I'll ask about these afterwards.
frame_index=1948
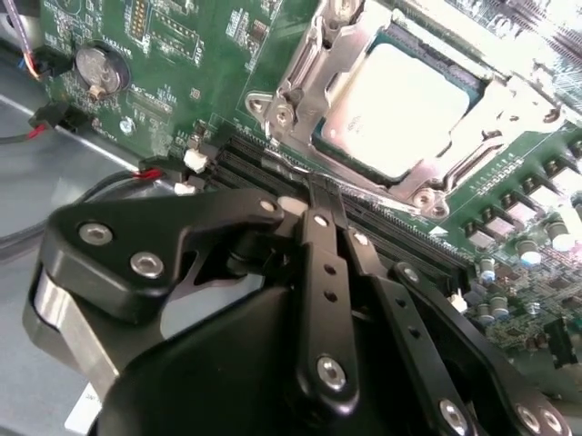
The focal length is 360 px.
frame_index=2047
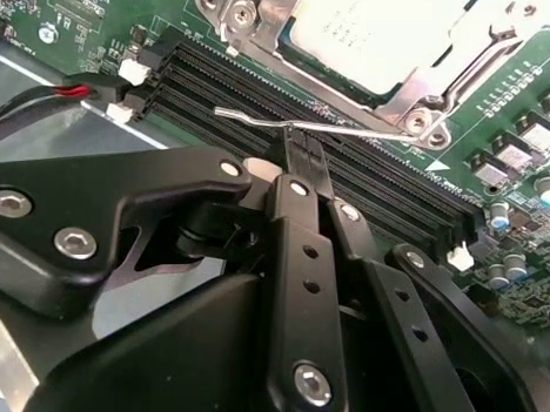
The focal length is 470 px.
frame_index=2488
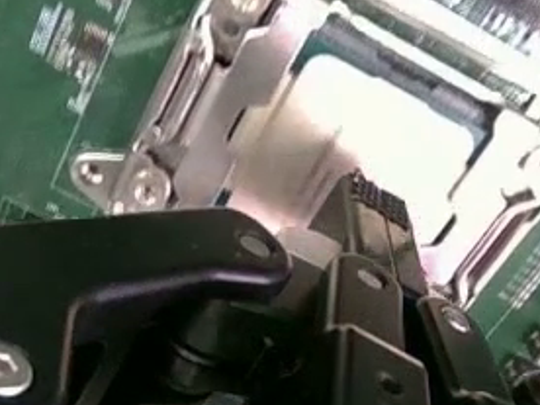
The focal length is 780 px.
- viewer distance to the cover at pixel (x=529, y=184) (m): 0.162
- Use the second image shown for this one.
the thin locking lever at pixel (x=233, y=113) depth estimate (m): 0.177
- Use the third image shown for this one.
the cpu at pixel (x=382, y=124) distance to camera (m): 0.155
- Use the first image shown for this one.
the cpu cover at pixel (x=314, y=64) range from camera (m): 0.128
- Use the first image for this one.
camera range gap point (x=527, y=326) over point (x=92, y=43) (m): 0.053
